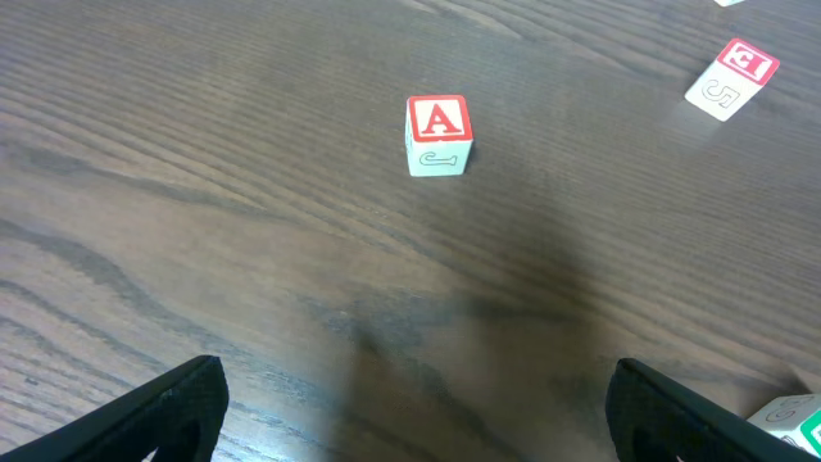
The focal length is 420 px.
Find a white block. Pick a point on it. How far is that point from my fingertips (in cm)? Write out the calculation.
Where the fingertips would meet: pixel (410, 379), depth ≈ 9.5 cm
White block: pixel (438, 126), depth ≈ 20.5 cm
Forward = object depth - fingertip depth = 20.5 - 9.5 = 11.0 cm
Right of the fingertips ≈ 1.2 cm
Down from the fingertips ≈ -8.6 cm
Straight-line distance = √(forward² + right² + down²) = √(11.0² + 1.2² + (-8.6)²) = 14.0 cm
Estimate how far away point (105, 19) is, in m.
0.262
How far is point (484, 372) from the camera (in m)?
0.185
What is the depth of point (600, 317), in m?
0.199
